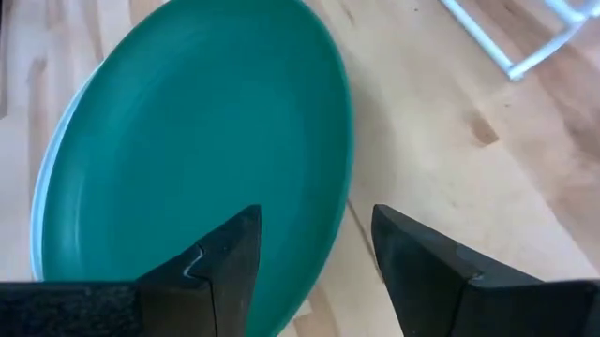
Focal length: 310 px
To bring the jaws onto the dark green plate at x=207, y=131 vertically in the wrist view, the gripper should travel 0.001 meters up.
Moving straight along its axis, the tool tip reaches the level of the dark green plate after 0.123 meters.
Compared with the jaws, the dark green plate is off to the left.
